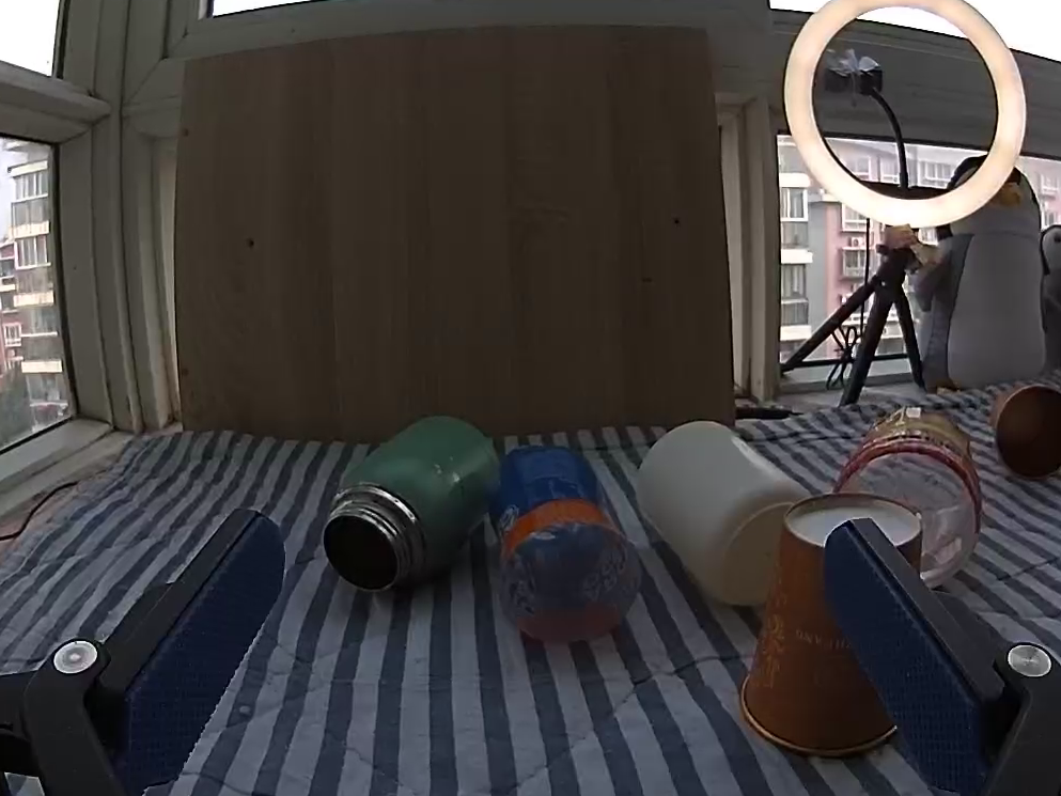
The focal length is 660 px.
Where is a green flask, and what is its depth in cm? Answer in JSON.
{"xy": [414, 502], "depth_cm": 32.3}
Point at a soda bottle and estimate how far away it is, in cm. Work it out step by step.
Position in the image: (563, 545)
Opposite edges: (499, 550), (623, 534)
Size in pixels = sqrt((623 - 499)**2 + (550 - 534)**2) = 125 px
Real size ~ 5.6 cm
Depth = focal length * real size / size in pixels = 660 * 5.6 / 125 = 29.6 cm
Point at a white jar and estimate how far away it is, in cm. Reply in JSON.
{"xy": [713, 513], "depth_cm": 29.5}
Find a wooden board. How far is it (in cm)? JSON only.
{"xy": [451, 235], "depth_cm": 59.3}
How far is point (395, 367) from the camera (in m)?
0.597
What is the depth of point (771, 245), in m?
0.678
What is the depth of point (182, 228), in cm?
58.4
